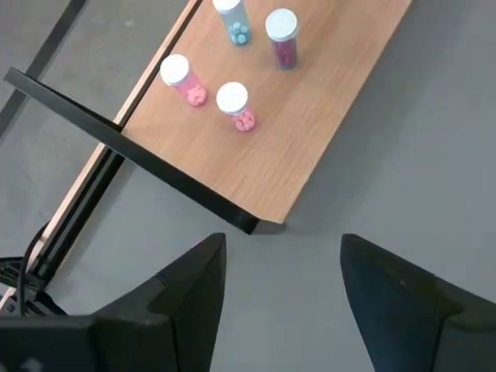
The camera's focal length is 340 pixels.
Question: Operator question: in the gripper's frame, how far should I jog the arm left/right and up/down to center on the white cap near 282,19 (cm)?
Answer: right 1.3, up 9.5

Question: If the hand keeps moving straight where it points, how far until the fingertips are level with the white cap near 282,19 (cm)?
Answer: 21.5

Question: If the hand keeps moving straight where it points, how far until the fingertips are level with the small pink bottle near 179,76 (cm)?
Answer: 20.8

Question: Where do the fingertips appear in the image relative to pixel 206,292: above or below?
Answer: above

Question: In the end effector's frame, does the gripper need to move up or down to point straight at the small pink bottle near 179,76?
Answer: up

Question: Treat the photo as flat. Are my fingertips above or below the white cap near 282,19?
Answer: below

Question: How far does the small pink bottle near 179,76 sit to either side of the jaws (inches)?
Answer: left 3.0

